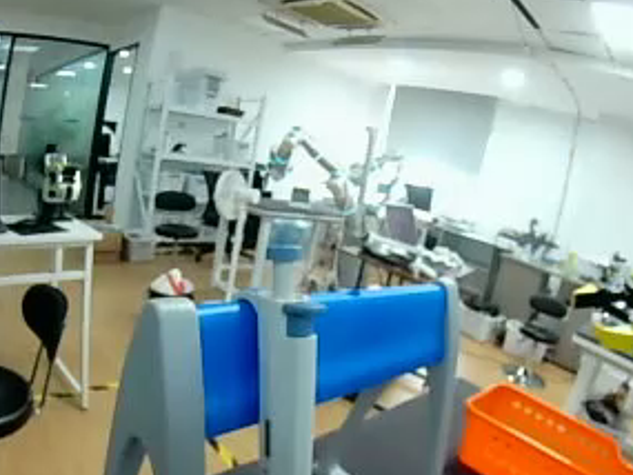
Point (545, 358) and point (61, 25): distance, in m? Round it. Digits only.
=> 6.09
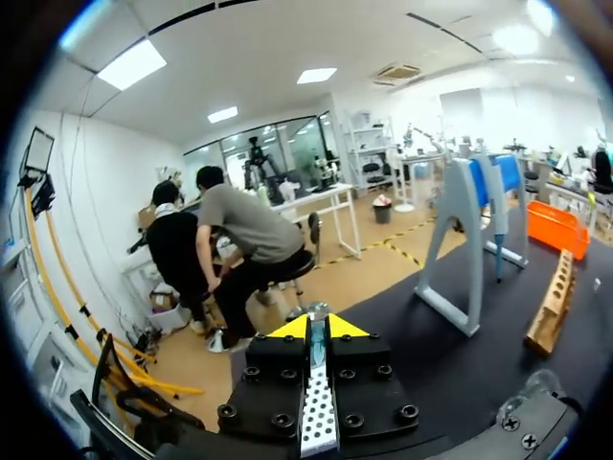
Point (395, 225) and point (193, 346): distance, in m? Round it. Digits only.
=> 2.62
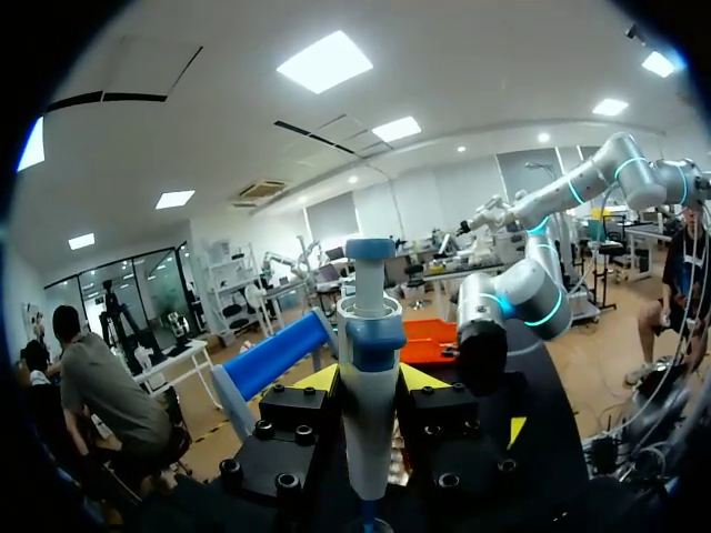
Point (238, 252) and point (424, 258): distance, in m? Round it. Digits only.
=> 3.95
